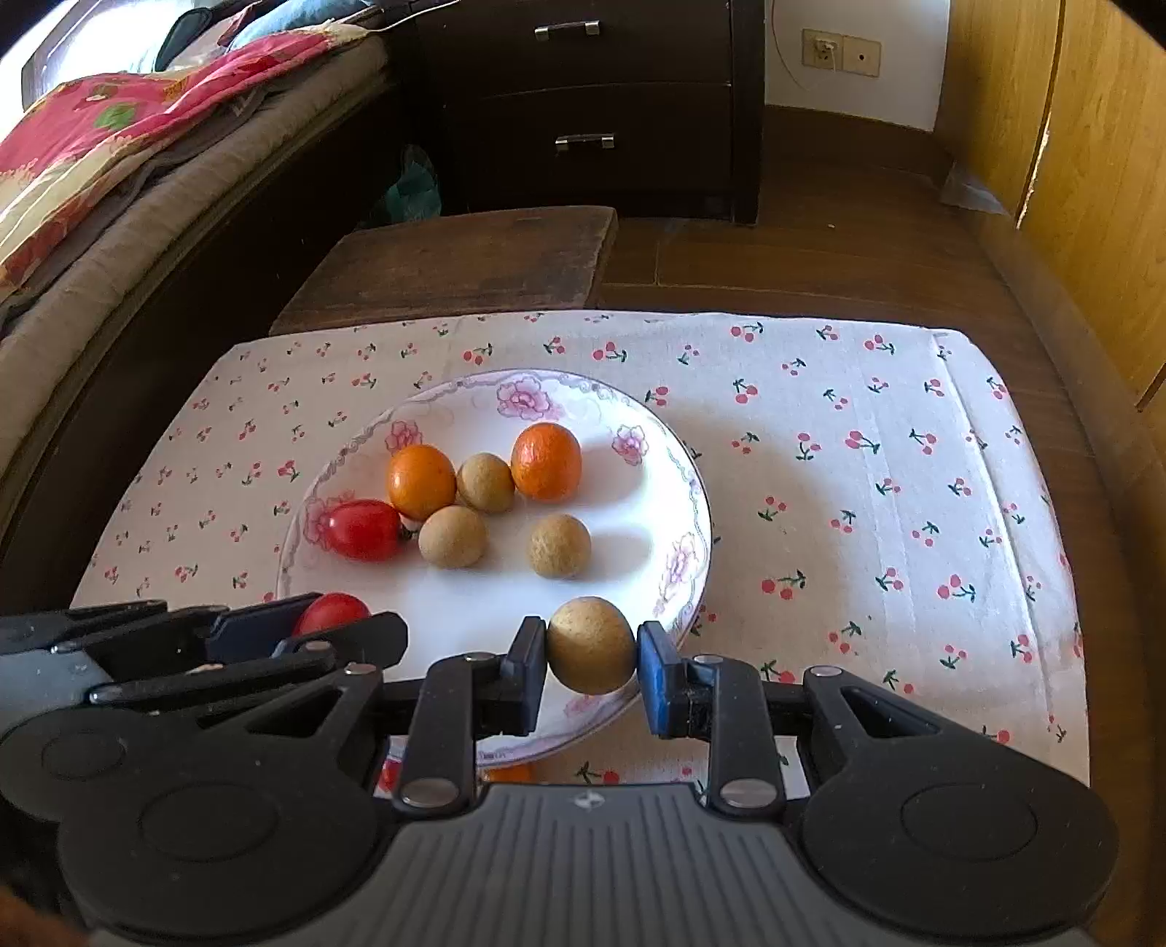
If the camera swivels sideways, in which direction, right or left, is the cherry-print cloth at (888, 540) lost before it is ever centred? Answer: Left.
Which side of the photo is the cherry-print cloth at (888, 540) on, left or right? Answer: Right.
